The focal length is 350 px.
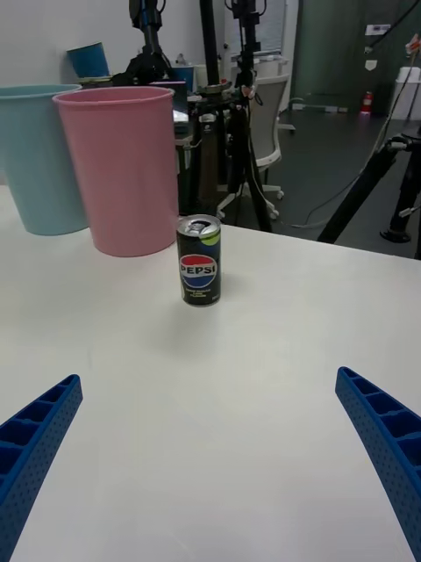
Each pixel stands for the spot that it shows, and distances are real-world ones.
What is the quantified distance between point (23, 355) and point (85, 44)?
2.209 meters

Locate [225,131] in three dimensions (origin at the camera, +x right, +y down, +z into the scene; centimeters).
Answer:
(5.4, -43.8, 98.6)

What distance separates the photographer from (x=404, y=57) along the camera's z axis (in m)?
5.387

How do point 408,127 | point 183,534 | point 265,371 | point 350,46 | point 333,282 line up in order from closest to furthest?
point 183,534 → point 265,371 → point 333,282 → point 408,127 → point 350,46

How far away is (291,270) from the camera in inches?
19.73

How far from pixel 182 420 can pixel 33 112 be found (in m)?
0.476

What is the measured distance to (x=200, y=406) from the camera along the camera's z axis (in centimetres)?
31.6

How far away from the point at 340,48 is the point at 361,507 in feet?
23.802

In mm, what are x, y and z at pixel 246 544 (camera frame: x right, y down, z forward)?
(27, 175, 227)

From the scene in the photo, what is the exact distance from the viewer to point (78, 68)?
1.875 meters

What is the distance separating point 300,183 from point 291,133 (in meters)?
2.146

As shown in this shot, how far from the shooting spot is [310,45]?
5.975m

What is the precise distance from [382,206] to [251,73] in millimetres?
2231

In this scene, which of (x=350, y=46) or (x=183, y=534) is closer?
(x=183, y=534)

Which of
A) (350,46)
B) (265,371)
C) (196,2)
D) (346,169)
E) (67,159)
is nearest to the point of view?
(265,371)

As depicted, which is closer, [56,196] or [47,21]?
[56,196]

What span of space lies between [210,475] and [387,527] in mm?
127

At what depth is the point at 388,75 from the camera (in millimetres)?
5603

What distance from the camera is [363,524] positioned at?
0.771 ft

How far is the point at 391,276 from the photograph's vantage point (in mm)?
482

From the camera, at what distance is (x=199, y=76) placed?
8.866 feet

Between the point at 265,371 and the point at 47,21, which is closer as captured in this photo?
the point at 265,371

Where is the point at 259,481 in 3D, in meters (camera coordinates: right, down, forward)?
(0.040, 0.151, 0.260)
